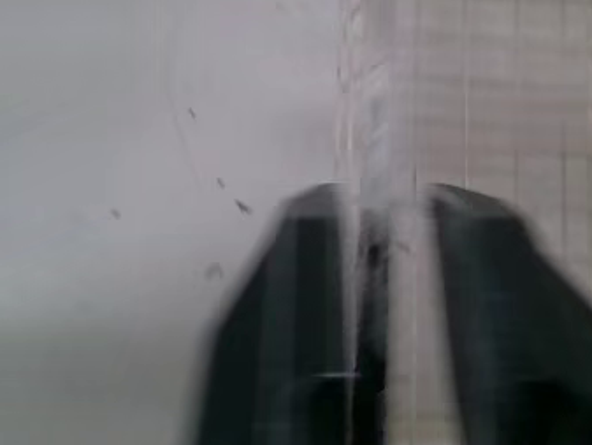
Camera-to-pixel (223,331) range?
Answer: About 7.3 centimetres
Depth to pixel (146,248), please.
Answer: About 15.9 centimetres
distance camera pixel (545,206)
Answer: About 16.7 centimetres
Quick one: depth of pixel (301,72)?
Answer: About 16.0 centimetres
Pixel (520,282) and pixel (62,428): which one is nearer to the camera?
Answer: Pixel (520,282)
How distant is pixel (545,206) from pixel (62,428)?
Answer: About 12.5 centimetres
Estimate the camera's range to pixel (43,419).
Answer: About 15.8 centimetres
what's the real distance pixel (223,331) to pixel (520,282)
Answer: About 3.3 centimetres
